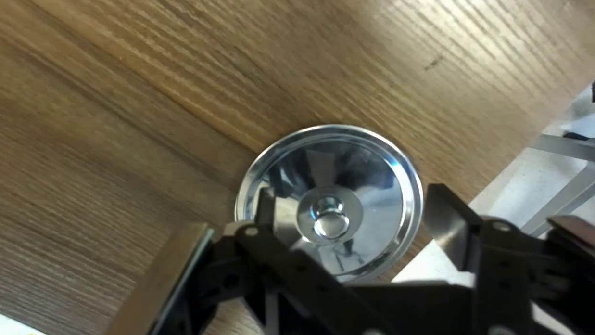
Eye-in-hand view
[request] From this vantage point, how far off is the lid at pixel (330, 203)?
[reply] 181 millimetres
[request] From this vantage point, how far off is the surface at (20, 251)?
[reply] 188 millimetres
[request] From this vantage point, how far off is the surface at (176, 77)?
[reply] 159 millimetres
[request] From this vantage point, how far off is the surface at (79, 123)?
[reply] 164 millimetres
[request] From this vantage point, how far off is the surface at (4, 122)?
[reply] 163 millimetres
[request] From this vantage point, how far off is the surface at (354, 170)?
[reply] 176 millimetres
